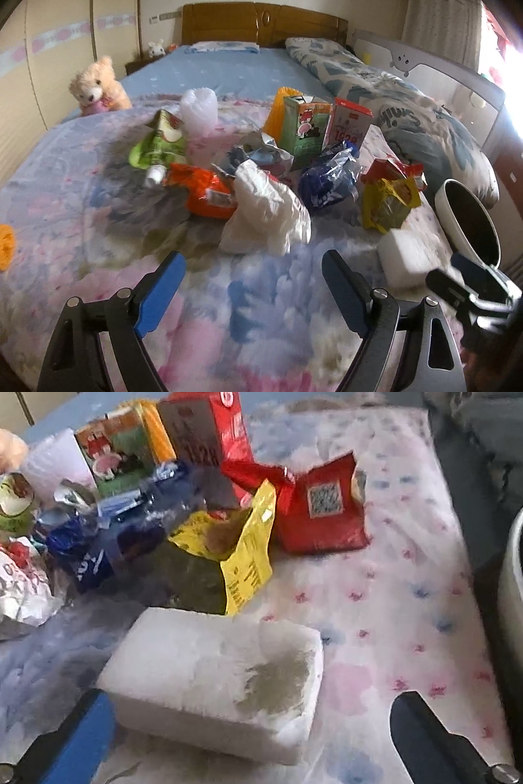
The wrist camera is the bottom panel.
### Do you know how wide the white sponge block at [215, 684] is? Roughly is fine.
0.05 m

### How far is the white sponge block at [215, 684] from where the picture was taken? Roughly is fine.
0.13 m

